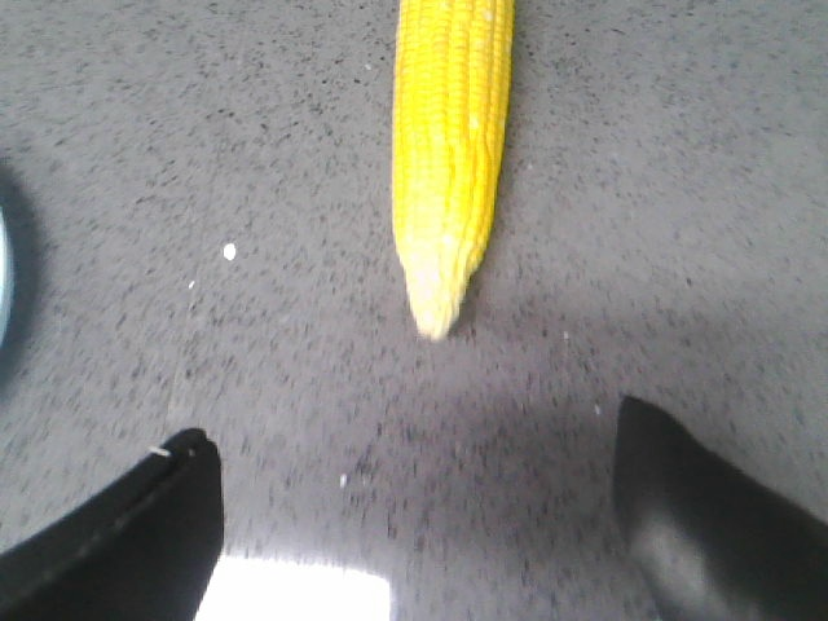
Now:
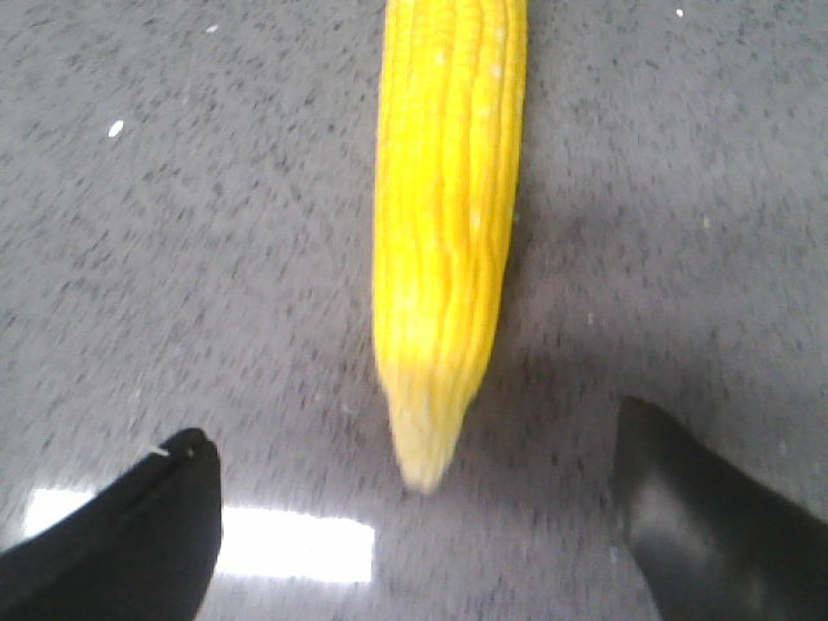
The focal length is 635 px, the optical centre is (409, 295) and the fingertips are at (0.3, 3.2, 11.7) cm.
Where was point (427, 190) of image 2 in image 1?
[435, 100]
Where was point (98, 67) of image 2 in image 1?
[170, 38]
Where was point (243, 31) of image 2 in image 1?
[287, 10]
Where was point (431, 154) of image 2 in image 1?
[438, 74]
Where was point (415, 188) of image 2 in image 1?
[426, 99]
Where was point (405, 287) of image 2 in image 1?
[418, 174]
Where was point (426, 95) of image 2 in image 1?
[433, 31]
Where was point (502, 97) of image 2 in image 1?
[494, 36]
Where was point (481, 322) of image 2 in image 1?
[479, 204]
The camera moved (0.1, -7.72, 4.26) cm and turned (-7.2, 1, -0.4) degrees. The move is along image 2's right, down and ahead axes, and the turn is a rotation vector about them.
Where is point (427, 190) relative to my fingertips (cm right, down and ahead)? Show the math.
Match in image 1: (435, 100)
Lens distortion: small
Without the rotation = (435, 100) rotated by (7.2, -1, 0.4) degrees = (427, 9)
Parallax in y = 9 - 190 = -181 px
Pixels from centre = 9 - 295 = -286 px
Depth = (focal length · move down - pixels from centre · move ahead) / parallax = (635 · (-7.72) - (-286) · 4.26) / (-181) = (-4902.2 - (-1218.36)) / (-181) = -3683.84 / (-181) = 20.4 cm
Right of the camera = (x - centre x) · depth / focal length = (427 - 409) · 20.4 / 635 = 0.6 cm
Down from the camera = (y - centre y) · depth / focal length = (190 - 295) · 20.4 / 635 = -3.4 cm
Offset = (right, down, depth) - fingertips = (0.6, -3.4, 20.4) - (0.3, 3.2, 11.7) = (0.3, -6.6, 8.7) cm
Between the fingers? no
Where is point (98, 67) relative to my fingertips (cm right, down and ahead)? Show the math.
Match in image 1: (170, 38)
Lens distortion: small
Without the rotation = (170, 38) rotated by (7.2, -1, 0.4) degrees = (144, -65)
Parallax in y = -65 - 67 = -132 px
Pixels from centre = -65 - 295 = -360 px
Depth = (focal length · move down - pixels from centre · move ahead) / parallax = (635 · (-7.72) - (-360) · 4.26) / (-132) = (-4902.2 - (-1533.6)) / (-132) = -3368.6 / (-132) = 25.5 cm
Right of the camera ≈ -12.3 cm
Down from the camera ≈ -9.0 cm
Offset = (right, down, depth) - fingertips = (-12.3, -9.0, 25.5) - (0.3, 3.2, 11.7) = (-12.6, -12.2, 13.8) cm
Between the fingers? no
